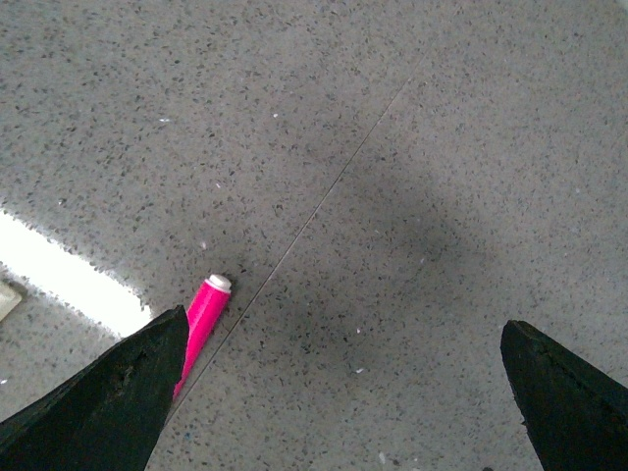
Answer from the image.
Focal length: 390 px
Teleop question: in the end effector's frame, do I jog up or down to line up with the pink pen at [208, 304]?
down

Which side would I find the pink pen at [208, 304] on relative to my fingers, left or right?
left

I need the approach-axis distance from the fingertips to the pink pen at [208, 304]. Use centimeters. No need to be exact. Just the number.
8

